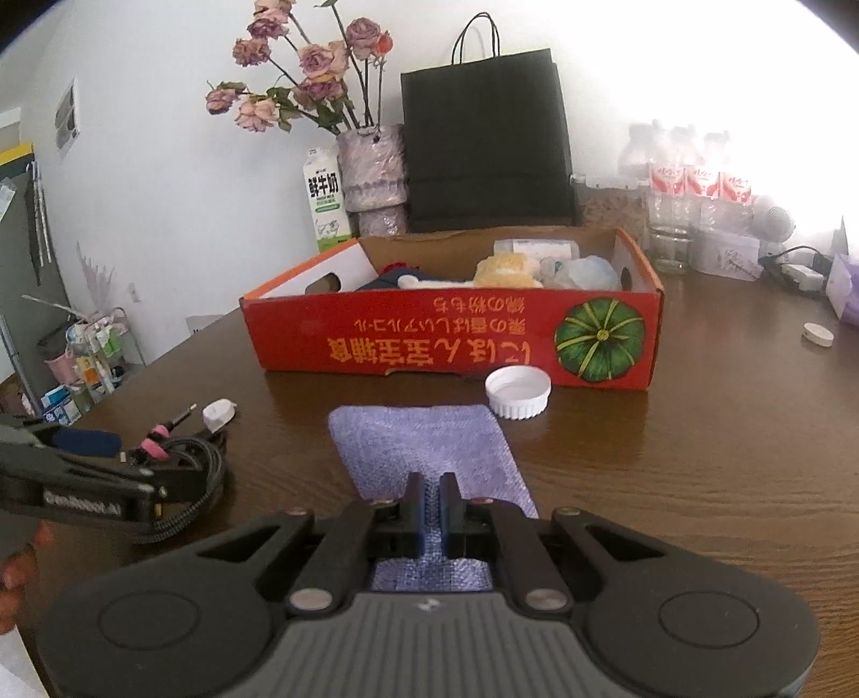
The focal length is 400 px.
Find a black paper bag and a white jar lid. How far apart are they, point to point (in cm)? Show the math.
Black paper bag: at (486, 145), depth ≈ 51.1 cm
White jar lid: at (518, 392), depth ≈ 24.1 cm
Gap in the image plane ≈ 36.3 cm
Depth gap = 51.1 - 24.1 = 27.0 cm
Distance = √(gap in the image plane² + depth gap²) = √(36.3² + 27.0²) = 45.2 cm
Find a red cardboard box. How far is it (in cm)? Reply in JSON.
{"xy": [451, 339], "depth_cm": 26.7}
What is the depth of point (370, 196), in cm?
61.0
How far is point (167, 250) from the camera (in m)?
1.07
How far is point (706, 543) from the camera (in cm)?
14.0
